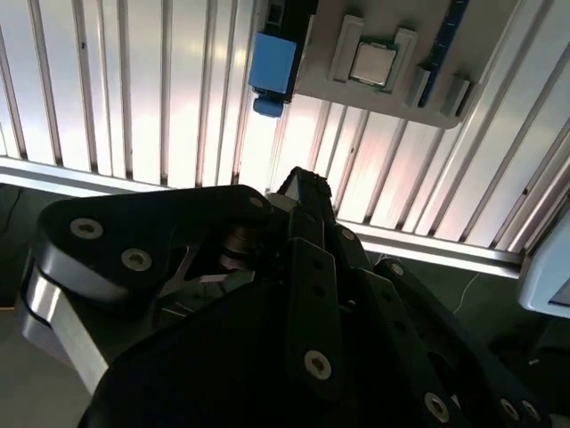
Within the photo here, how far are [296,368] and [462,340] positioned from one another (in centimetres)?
5.8

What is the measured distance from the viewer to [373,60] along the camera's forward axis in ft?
1.018

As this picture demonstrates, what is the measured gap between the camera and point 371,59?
1.018 ft

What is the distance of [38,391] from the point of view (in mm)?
1390

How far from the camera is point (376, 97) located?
0.334 metres

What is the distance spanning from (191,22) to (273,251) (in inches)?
11.36

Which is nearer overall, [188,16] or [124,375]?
[124,375]

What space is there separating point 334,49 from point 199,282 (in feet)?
0.914

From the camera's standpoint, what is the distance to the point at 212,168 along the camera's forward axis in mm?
395

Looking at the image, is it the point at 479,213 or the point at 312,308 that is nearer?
the point at 312,308

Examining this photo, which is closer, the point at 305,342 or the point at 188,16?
the point at 305,342

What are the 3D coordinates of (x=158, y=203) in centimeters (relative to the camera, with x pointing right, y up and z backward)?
(-3.2, 0.2, -9.1)

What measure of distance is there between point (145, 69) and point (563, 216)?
0.454 metres

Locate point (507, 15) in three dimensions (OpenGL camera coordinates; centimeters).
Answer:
(19.0, 16.7, -29.6)

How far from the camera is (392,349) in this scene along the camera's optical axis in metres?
0.076

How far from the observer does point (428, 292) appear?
0.115 metres

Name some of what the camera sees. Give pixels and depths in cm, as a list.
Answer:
- small silver processor chip (372, 63): 31.2 cm

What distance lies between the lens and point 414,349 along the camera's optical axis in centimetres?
7.8
